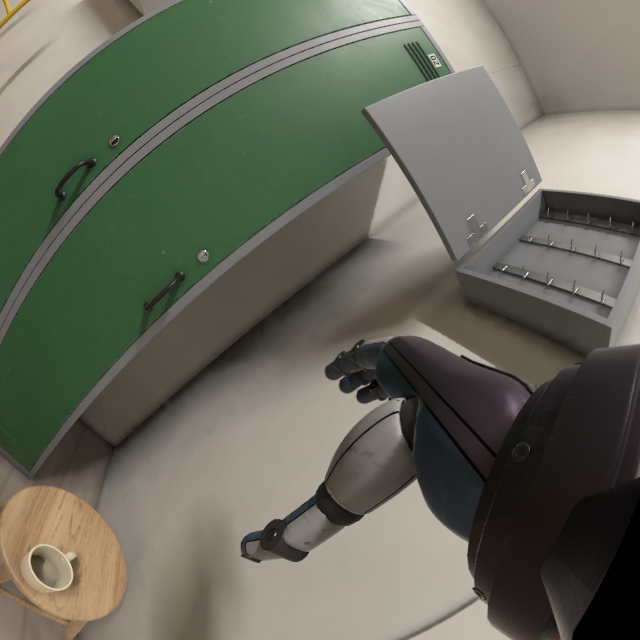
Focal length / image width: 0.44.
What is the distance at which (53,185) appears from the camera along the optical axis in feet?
1.096

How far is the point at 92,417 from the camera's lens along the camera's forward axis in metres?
0.925

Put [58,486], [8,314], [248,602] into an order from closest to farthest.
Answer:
[248,602], [8,314], [58,486]

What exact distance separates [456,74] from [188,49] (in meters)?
0.520

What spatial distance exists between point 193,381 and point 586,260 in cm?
120.2

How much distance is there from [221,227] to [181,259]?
0.315 ft

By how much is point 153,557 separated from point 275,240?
1.004 metres

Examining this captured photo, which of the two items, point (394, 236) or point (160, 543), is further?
point (394, 236)

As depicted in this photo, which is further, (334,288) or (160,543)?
(334,288)

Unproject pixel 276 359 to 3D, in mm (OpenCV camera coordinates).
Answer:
(-117, 106, 753)

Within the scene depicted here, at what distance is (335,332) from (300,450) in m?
0.308

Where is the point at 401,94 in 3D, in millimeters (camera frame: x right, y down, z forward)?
(133, -368, 349)

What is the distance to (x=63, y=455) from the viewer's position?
69.8 cm

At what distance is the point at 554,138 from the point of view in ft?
2.596

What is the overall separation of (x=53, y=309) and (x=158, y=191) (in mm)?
338

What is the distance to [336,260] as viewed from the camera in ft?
3.459

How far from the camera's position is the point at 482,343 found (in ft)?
1.330

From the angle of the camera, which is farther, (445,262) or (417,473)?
(445,262)

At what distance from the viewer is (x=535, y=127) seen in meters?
1.024

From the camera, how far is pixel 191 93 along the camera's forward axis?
0.372m

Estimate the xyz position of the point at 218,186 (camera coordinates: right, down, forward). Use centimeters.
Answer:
(-18.5, -24.3, 45.7)

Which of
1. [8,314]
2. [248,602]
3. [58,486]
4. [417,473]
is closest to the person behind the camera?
[417,473]

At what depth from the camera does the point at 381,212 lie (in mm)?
1044
